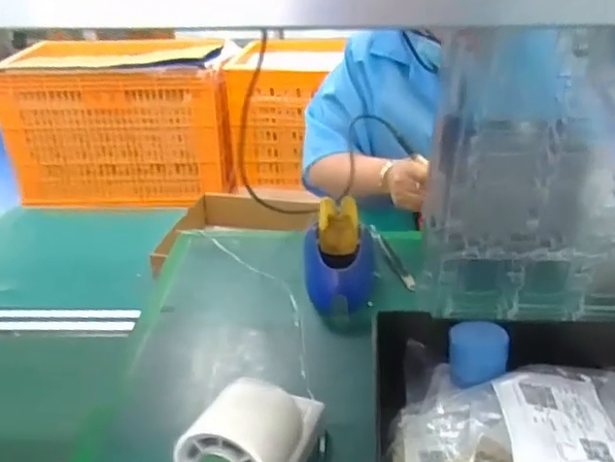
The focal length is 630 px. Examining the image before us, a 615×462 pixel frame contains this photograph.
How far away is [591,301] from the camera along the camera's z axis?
41.5 centimetres

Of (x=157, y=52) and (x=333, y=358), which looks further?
(x=157, y=52)

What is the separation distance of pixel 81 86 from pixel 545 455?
1.672m

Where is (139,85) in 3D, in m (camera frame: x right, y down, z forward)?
(-0.463, -0.403, 1.759)

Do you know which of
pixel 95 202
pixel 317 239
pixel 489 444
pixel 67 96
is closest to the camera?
pixel 489 444

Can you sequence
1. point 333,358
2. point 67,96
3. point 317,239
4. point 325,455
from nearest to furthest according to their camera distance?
1. point 325,455
2. point 333,358
3. point 317,239
4. point 67,96

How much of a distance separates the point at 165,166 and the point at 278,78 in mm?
437

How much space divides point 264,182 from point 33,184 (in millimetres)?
656

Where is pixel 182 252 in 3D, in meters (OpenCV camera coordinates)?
(-0.142, 0.024, 0.723)

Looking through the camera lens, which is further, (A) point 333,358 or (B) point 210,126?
(B) point 210,126

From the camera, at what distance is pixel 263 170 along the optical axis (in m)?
1.866

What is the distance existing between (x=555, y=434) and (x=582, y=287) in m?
0.106

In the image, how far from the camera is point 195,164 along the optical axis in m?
1.882

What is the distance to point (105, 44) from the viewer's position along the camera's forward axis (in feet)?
6.280

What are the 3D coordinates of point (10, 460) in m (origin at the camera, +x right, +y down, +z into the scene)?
(-0.406, 0.314, 0.881)

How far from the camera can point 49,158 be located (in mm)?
1821

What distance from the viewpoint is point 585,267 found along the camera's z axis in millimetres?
395

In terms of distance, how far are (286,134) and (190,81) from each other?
303 mm

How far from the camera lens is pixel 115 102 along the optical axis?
177.8cm

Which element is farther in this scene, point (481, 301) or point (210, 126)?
point (210, 126)

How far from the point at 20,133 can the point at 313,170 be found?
3.502 feet

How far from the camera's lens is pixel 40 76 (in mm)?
1709

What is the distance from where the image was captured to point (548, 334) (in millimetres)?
484
